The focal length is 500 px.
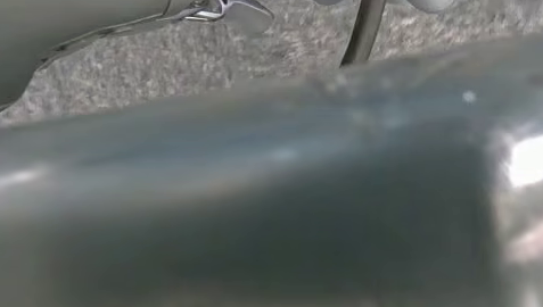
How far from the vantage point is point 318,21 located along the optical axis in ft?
2.209

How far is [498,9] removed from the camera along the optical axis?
606 mm

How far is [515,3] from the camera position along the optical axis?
0.597 metres

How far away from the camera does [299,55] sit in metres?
0.697
